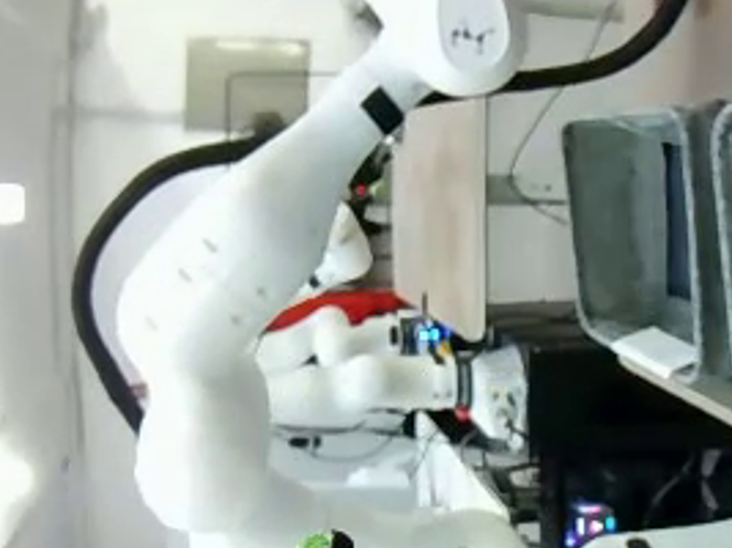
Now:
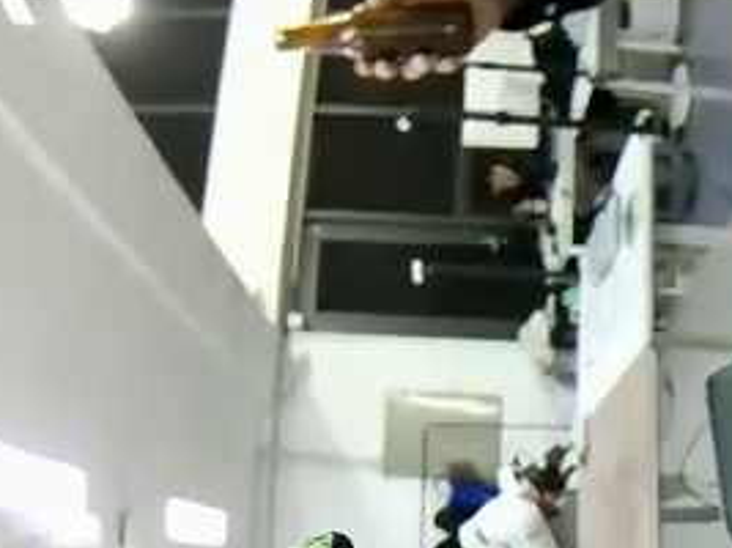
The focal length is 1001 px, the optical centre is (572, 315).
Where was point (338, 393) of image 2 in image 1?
[137, 45]
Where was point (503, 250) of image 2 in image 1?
out of view
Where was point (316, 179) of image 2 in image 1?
out of view
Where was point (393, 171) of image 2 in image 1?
out of view
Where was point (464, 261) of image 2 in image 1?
out of view
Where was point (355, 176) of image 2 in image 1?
out of view
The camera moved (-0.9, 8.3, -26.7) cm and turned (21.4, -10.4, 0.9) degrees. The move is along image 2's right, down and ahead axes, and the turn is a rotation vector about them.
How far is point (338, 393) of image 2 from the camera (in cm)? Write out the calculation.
Same point in image 1: (137, 45)
Lens distortion: too large to triangulate
Estimated depth ~ 539.6 cm
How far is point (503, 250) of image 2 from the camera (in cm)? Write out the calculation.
Same point in image 1: out of view, so can't triangulate
Estimated depth ~ 542.8 cm
